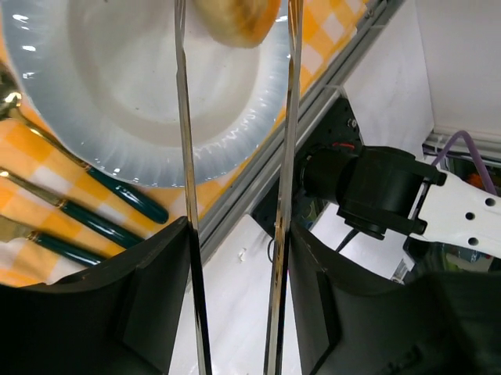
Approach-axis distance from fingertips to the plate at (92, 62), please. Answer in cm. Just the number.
11.0
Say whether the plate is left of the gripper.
yep
